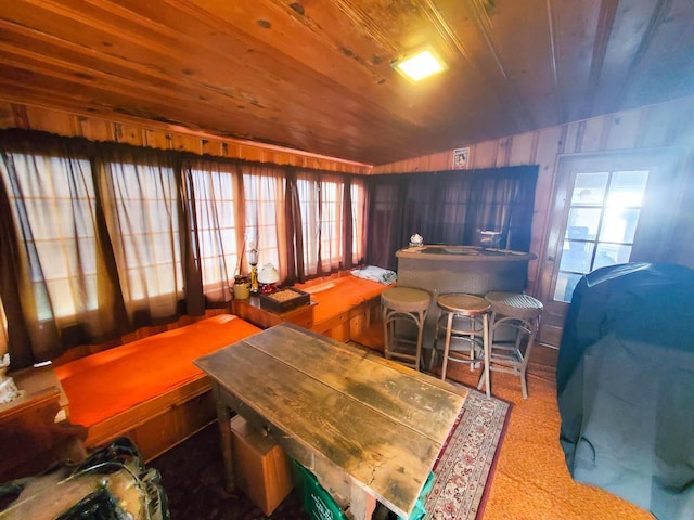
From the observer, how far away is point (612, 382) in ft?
4.67

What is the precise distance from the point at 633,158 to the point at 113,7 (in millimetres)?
3648

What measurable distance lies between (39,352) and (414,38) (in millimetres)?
2736

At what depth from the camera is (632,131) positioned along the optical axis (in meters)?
2.28

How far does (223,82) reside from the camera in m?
1.38

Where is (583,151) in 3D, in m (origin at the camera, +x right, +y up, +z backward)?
(2.27, 1.05, -2.50)

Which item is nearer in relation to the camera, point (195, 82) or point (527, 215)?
point (195, 82)

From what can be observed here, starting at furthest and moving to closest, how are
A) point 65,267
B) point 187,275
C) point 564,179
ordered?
point 564,179 → point 187,275 → point 65,267

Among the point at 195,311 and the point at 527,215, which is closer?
the point at 195,311

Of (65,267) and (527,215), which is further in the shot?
(527,215)

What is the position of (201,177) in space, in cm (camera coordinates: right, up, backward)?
(-125, 71, -223)

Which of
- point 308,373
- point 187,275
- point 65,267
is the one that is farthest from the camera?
point 187,275

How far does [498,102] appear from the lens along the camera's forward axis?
1.92 m

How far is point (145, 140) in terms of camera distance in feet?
6.36

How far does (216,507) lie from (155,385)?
0.74 m

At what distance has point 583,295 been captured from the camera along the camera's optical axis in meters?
1.83

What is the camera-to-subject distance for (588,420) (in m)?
1.49

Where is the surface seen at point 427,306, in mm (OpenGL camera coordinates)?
(666, -380, -2150)

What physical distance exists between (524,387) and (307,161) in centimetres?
313

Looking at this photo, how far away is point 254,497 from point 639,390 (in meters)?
2.09

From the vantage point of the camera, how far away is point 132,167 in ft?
6.13

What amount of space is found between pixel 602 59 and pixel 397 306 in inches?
74.9

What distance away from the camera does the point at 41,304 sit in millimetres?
1639
